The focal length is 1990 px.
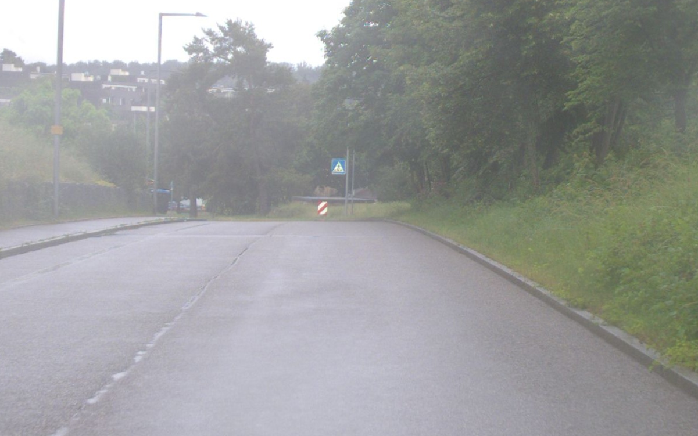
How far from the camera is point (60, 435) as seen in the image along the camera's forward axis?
425 inches

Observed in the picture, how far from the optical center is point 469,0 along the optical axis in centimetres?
5784

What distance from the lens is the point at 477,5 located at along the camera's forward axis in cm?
4952

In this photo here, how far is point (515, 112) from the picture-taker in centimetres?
4860

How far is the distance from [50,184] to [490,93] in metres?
11.0

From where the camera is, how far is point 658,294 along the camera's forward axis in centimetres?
1726

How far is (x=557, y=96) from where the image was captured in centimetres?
5501

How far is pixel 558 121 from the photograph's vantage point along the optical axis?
50.1 m

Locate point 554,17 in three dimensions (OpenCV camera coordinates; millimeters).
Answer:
(4730, -4600, 45755)

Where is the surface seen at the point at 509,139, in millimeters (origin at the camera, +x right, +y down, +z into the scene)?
(3934, -1921, 48888)

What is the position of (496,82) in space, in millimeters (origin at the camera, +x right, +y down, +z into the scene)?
(3574, -3278, 48307)

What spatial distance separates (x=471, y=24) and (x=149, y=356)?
3283 cm

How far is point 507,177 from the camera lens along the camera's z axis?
5898 centimetres

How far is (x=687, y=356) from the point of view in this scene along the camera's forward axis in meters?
13.7
